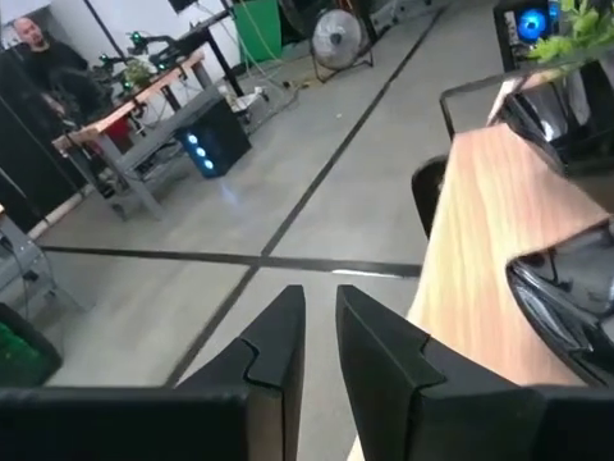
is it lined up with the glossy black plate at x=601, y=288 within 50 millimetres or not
no

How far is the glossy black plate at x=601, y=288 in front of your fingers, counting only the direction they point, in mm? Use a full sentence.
Ignoring sideways offset, the glossy black plate at x=601, y=288 is ahead of the fingertips along the tool axis by 21 millimetres.

